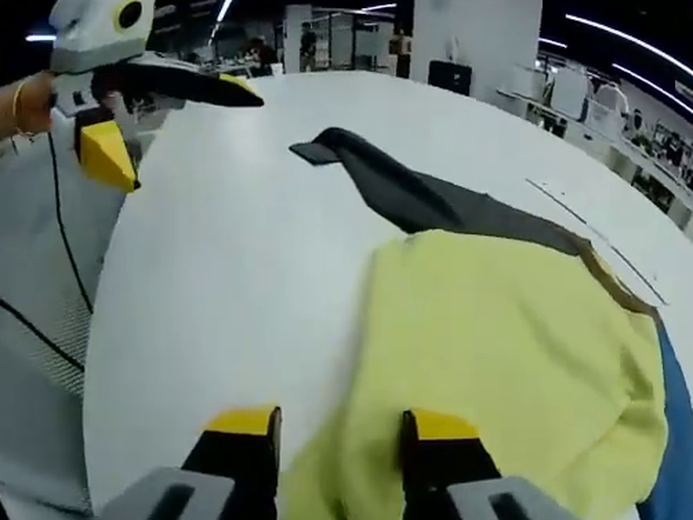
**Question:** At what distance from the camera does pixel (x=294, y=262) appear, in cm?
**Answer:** 22.7 centimetres

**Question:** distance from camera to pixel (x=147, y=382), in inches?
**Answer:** 5.5 inches

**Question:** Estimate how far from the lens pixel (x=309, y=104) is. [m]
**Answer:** 0.680 metres

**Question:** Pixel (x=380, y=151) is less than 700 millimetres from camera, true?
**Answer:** yes

